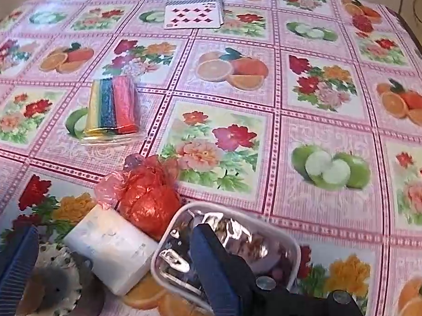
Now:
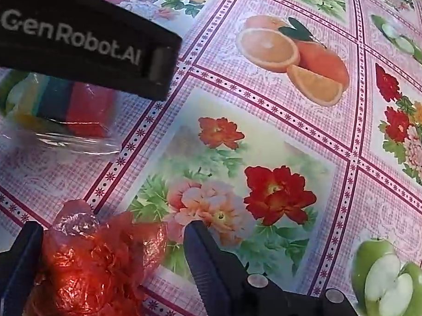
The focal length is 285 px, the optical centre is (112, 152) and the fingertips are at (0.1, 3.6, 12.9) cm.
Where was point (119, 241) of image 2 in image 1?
[158, 165]
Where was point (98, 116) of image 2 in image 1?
[133, 121]
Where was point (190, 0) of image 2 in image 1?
[164, 55]
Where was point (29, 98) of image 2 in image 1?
[92, 121]
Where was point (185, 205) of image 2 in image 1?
[186, 152]
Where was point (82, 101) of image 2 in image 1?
[122, 115]
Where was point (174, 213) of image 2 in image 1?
[181, 157]
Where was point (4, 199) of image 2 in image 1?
[89, 175]
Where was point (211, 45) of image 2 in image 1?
[181, 78]
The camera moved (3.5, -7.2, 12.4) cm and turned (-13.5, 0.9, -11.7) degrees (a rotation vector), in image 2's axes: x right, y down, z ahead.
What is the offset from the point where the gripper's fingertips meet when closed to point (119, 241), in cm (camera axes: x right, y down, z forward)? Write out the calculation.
In image 1: (158, 165)
Lens distortion: small
With the camera's turn undone = (158, 165) rotated by (13.5, -0.9, 11.7) degrees = (157, 107)
Parallax in y = 107 - 241 = -134 px
Pixels from centre = 107 - 152 = -45 px
Depth = (focal length * move down - pixels from centre * move ahead) / parallax = (285 * (-7.2) - (-45) * 12.4) / (-134) = (-2052 - (-558)) / (-134) = -1494 / (-134) = 11.1 cm
Right of the camera = (x - centre x) * depth / focal length = (119 - 112) * 11.1 / 285 = 0.3 cm
Down from the camera = (y - centre y) * depth / focal length = (241 - 152) * 11.1 / 285 = 3.5 cm
Offset = (right, down, depth) - fingertips = (0.3, 3.5, 11.1) - (0.1, 3.6, 12.9) = (0.2, -0.1, -1.8) cm
Between the fingers? yes
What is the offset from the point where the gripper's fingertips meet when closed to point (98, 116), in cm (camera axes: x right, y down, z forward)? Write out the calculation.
In image 1: (133, 121)
Lens distortion: small
With the camera's turn undone = (133, 121) rotated by (13.5, -0.9, 11.7) degrees = (143, 55)
Parallax in y = 55 - 116 = -61 px
Pixels from centre = 55 - 152 = -97 px
Depth = (focal length * move down - pixels from centre * move ahead) / parallax = (285 * (-7.2) - (-97) * 12.4) / (-61) = (-2052 - (-1202.8)) / (-61) = -849.2 / (-61) = 13.9 cm
Right of the camera = (x - centre x) * depth / focal length = (98 - 112) * 13.9 / 285 = -0.7 cm
Down from the camera = (y - centre y) * depth / focal length = (116 - 152) * 13.9 / 285 = -1.8 cm
Offset = (right, down, depth) - fingertips = (-0.7, -1.8, 13.9) - (0.1, 3.6, 12.9) = (-0.8, -5.4, 1.0) cm
Between the fingers? no
